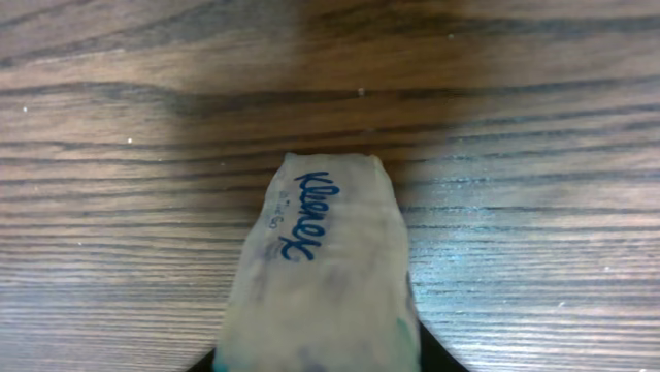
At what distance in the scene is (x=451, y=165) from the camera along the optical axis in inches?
2.99

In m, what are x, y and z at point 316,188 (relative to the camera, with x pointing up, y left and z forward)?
(0.000, 0.003, 0.070)

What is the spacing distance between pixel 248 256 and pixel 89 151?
0.05 meters

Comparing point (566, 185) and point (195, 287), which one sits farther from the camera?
point (195, 287)

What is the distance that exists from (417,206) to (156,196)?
0.07 m

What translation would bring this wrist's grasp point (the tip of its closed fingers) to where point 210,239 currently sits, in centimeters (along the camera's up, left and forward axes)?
(1.8, 3.4, 0.3)

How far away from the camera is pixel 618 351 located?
105 mm

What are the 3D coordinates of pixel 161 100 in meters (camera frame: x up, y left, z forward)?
(0.019, 0.038, 0.075)

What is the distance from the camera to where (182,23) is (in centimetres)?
6.5

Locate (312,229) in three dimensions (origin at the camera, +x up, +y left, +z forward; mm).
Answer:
(-8, 3, 64)

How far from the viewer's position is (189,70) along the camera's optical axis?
7.1 centimetres

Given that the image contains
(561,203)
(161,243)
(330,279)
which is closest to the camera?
(330,279)

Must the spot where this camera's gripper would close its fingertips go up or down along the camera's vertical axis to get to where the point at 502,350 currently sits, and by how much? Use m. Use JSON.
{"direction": "down", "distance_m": 0.022}

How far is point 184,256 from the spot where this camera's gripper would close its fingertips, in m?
0.05

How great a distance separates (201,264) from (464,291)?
8.1 cm

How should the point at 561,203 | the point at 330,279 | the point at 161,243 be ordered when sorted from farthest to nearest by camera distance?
the point at 161,243 > the point at 561,203 > the point at 330,279

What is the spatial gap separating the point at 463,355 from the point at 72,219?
0.14m

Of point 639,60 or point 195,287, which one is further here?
point 195,287

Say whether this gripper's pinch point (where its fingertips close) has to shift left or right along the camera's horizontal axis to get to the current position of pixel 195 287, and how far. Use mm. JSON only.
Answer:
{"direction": "left", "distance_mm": 45}

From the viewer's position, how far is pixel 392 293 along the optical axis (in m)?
0.06

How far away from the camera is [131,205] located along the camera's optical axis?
0.09m

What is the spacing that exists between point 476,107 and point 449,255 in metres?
0.04

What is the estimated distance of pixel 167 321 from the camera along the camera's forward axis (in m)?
0.13

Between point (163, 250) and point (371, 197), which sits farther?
point (163, 250)

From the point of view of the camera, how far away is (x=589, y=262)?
0.09 meters

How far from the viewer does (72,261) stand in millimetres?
113

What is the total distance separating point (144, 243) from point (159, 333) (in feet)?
0.17
